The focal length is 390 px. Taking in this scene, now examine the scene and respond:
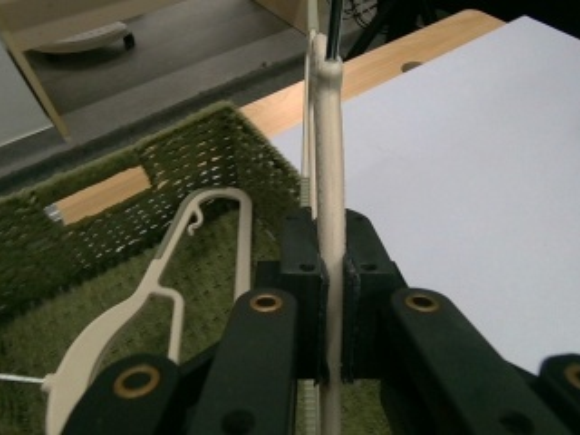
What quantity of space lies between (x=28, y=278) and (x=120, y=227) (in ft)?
0.28

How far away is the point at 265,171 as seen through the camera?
334 millimetres

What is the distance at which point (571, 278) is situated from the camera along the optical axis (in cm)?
37.5

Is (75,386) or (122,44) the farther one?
(122,44)

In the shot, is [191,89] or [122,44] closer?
[191,89]

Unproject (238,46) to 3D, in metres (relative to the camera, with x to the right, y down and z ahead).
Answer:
(-0.234, -0.770, 1.759)

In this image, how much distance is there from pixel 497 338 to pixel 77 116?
1556mm

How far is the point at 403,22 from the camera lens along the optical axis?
159.5cm

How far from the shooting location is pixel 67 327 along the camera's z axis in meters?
0.34

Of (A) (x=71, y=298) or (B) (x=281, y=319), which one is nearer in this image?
(B) (x=281, y=319)

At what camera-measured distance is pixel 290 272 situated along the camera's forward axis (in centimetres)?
8.0

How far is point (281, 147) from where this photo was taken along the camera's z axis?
481 millimetres

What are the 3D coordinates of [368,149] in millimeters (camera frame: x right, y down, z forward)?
(95, -83, 481)

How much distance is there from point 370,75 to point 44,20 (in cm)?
107.1

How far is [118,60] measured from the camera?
1.68m

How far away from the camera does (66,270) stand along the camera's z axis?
0.35 meters

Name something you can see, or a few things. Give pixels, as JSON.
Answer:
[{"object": "cream hanger", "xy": [328, 164]}]

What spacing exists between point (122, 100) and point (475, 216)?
1.46m
